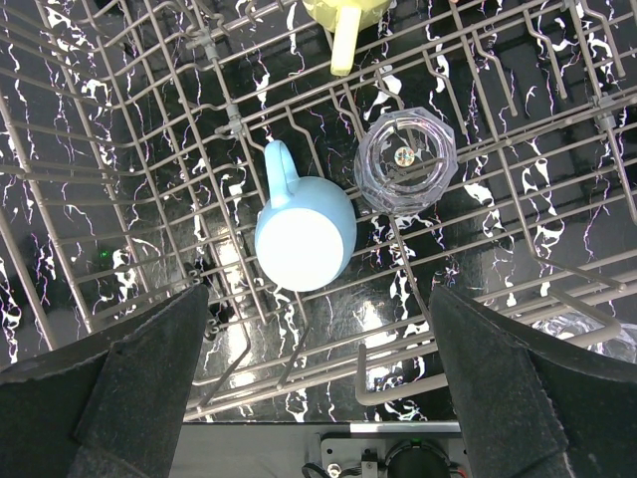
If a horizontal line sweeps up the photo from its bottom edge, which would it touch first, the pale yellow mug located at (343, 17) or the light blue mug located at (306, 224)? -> The light blue mug
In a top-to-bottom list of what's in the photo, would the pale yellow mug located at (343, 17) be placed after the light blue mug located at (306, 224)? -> No
